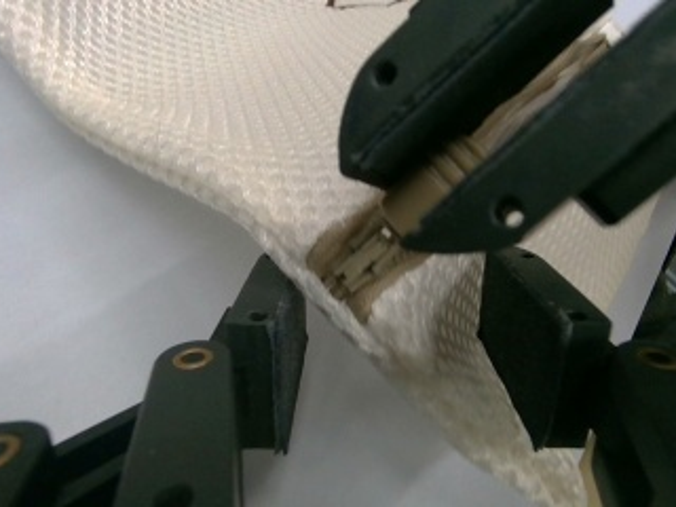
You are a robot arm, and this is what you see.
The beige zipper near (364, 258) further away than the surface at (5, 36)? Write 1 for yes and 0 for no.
0

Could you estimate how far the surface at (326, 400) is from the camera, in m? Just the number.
0.116

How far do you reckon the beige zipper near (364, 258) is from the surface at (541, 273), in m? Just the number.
0.033

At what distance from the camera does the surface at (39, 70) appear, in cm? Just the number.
10.1

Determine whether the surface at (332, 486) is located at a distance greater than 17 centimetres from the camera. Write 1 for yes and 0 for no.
0

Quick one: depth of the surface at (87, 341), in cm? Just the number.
10.5

